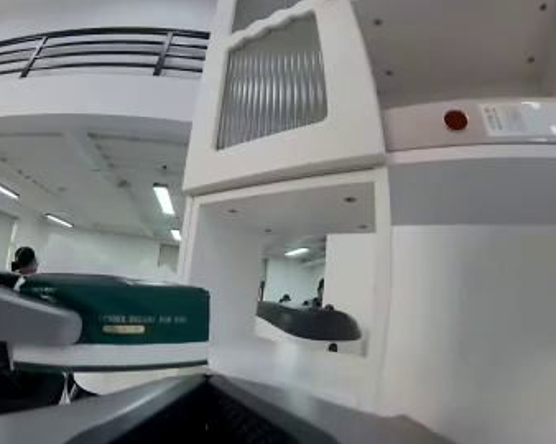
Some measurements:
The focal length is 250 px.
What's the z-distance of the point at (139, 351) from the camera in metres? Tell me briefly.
It's 0.139 m away.
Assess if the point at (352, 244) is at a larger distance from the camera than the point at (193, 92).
No
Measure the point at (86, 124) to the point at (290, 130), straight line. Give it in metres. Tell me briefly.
2.310 m
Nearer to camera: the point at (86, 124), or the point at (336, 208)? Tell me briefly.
The point at (336, 208) is nearer.
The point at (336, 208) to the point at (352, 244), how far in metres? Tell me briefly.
Approximately 1.243 m.
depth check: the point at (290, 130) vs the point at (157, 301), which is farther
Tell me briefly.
The point at (290, 130) is further away.
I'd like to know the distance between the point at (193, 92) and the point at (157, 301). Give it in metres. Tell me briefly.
It's about 2.135 m.
